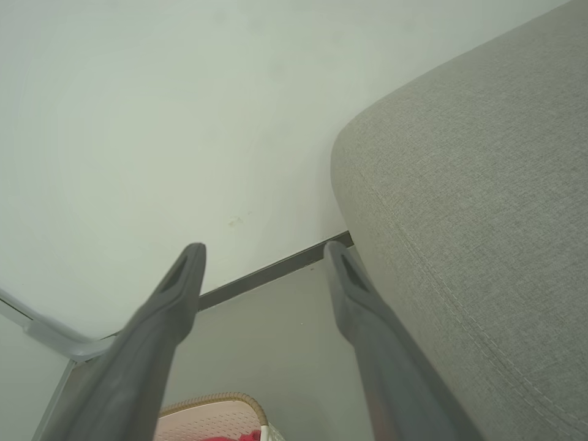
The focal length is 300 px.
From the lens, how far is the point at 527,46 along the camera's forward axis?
1.204 feet

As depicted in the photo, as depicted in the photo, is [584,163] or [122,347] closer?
[122,347]

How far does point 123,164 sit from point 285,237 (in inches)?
15.06

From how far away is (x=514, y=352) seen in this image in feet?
0.59

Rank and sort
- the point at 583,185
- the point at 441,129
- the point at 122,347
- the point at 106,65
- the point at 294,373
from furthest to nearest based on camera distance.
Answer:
the point at 294,373
the point at 106,65
the point at 441,129
the point at 583,185
the point at 122,347

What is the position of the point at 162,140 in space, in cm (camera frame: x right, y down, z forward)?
(-25.0, -15.2, 56.2)

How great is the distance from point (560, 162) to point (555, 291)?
0.11 m

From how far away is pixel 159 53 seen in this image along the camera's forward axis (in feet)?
1.59

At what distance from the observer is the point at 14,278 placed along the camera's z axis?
2.278 feet

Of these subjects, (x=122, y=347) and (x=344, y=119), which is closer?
(x=122, y=347)

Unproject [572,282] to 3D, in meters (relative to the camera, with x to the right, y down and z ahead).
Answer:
(0.169, 0.037, 0.179)

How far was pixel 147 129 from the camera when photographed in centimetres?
54.7

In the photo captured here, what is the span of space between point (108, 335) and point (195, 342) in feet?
1.06

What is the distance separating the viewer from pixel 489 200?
246 millimetres

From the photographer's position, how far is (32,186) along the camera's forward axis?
57.4 cm

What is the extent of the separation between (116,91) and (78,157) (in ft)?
0.53

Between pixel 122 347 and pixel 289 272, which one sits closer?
pixel 122 347

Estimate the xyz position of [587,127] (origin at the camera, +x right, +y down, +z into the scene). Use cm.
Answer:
(22.9, -7.3, 23.8)

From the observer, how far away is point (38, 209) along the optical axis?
1.981ft

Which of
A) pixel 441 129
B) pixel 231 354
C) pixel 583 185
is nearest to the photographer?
pixel 583 185

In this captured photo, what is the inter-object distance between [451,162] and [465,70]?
18.8 centimetres

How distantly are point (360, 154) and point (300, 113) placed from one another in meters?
0.20

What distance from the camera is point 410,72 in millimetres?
548
